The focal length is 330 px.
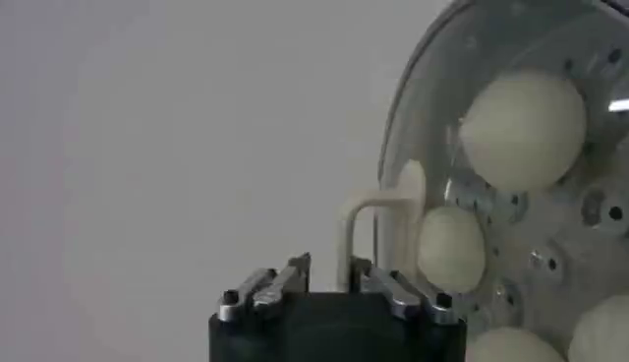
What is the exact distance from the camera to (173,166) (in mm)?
495

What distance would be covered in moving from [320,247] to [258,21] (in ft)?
1.18

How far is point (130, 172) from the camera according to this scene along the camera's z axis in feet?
1.61

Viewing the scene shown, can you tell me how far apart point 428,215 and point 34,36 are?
1.845 feet

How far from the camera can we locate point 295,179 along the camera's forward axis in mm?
515

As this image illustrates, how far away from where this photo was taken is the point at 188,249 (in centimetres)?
52.2

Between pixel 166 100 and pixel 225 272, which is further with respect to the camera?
pixel 225 272

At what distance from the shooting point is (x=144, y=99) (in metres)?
0.47

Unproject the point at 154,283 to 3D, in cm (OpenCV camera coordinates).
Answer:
(-25.8, 16.8, 52.8)

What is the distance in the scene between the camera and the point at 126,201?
49.8cm

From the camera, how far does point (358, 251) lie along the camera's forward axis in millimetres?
552

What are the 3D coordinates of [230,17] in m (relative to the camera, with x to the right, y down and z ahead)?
(-0.117, -0.235, 0.463)

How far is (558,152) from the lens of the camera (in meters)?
0.20

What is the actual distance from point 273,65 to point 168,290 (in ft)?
1.31

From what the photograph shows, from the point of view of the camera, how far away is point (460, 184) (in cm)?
29.5

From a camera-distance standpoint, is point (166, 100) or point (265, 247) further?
point (265, 247)

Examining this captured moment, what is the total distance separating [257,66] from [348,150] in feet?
0.61

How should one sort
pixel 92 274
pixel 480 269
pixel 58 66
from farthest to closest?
1. pixel 92 274
2. pixel 58 66
3. pixel 480 269

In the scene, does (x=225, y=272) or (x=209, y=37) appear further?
(x=225, y=272)

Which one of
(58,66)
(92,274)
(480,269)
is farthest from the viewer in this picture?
(92,274)

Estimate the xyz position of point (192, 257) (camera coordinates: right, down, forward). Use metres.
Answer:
(-0.195, 0.123, 0.525)

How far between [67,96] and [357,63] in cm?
42.5

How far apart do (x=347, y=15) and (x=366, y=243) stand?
35.6 cm
